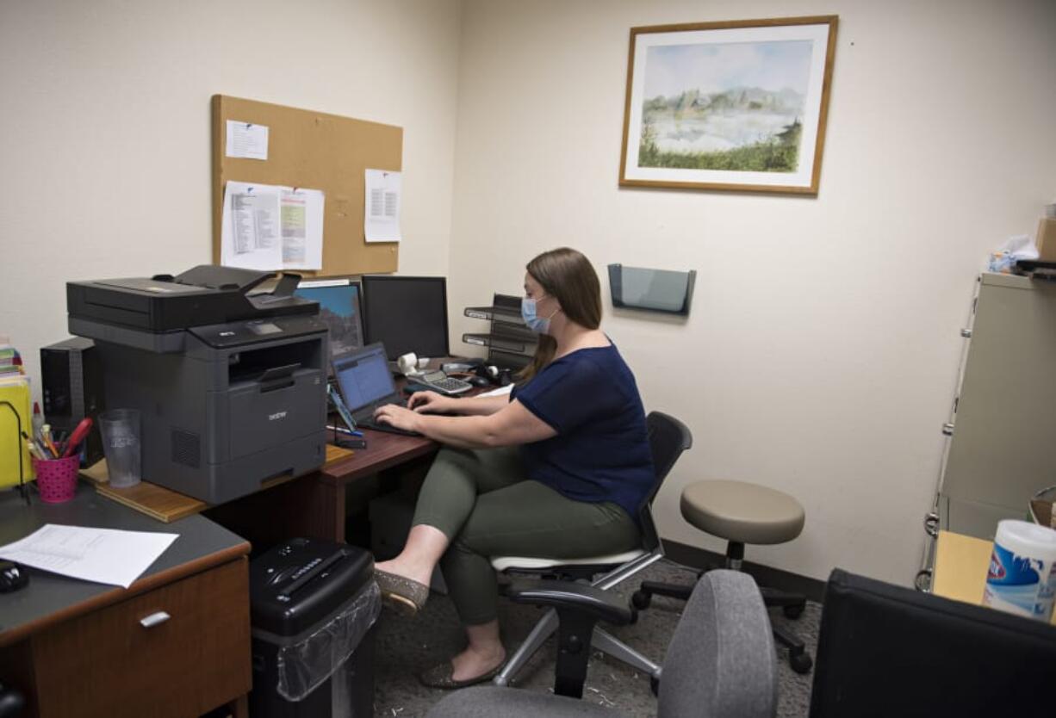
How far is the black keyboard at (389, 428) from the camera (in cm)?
222.3
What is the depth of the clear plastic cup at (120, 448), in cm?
165.2
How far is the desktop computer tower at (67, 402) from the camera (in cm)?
170.0
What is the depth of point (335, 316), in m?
2.584
